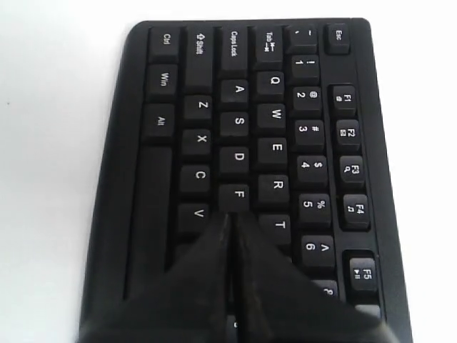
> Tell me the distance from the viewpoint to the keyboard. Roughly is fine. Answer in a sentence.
I'd estimate 0.18 m.
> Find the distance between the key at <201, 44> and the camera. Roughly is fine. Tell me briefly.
0.19 m, roughly.
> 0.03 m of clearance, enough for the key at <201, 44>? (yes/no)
yes
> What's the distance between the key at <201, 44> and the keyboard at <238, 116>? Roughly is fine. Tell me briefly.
~0.05 m
